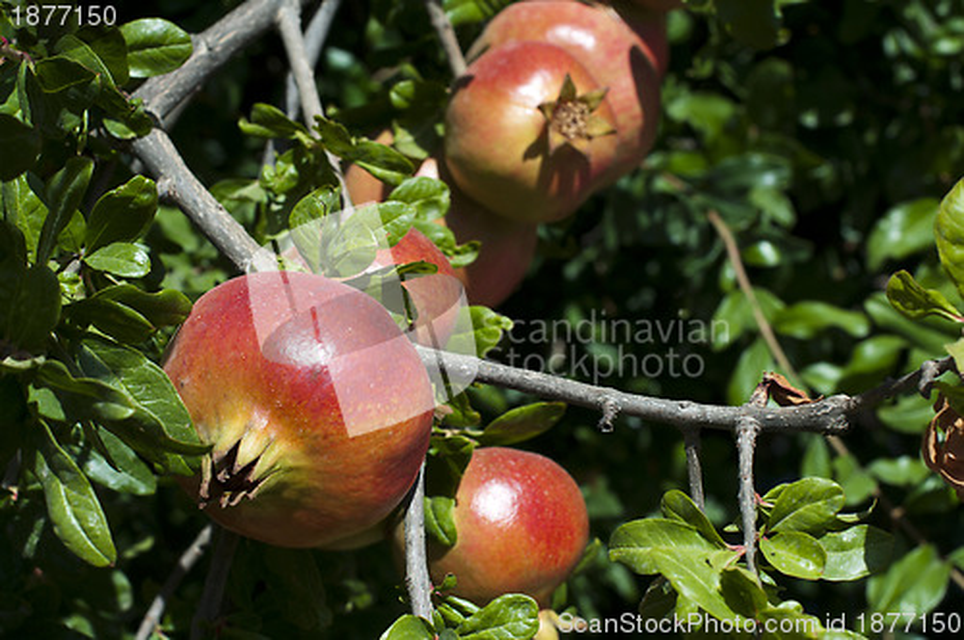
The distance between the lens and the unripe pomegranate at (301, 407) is 43.6 centimeters.
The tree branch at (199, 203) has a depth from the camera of 49.2 centimeters.
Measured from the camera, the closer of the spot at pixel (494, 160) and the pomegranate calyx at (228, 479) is the pomegranate calyx at (228, 479).
